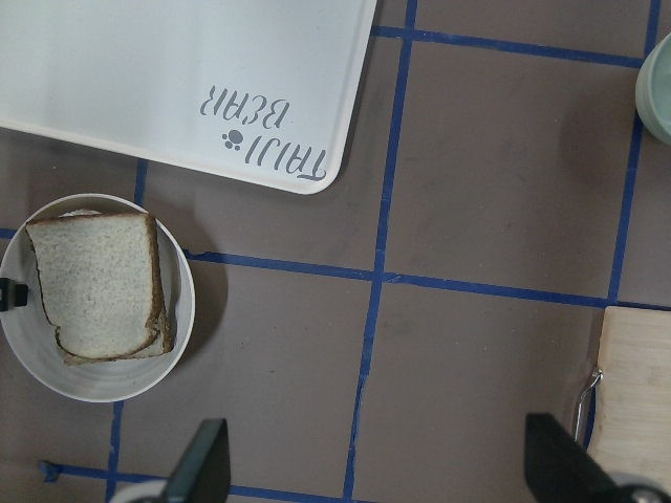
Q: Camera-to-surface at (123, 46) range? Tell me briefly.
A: About 18.5 inches.
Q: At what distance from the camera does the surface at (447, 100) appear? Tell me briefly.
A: Depth: 18.7 inches.
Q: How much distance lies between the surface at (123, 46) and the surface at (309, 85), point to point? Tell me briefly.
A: Looks like 7.3 inches.
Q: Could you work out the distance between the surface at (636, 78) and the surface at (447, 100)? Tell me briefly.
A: My estimate is 7.4 inches.
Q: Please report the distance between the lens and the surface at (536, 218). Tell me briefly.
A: Estimated at 19.0 inches.
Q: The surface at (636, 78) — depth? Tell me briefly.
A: 18.7 inches.
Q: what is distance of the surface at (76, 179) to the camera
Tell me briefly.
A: The surface at (76, 179) sits about 19.0 inches away.
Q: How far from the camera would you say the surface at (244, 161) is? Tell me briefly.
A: Roughly 18.9 inches from the viewpoint.
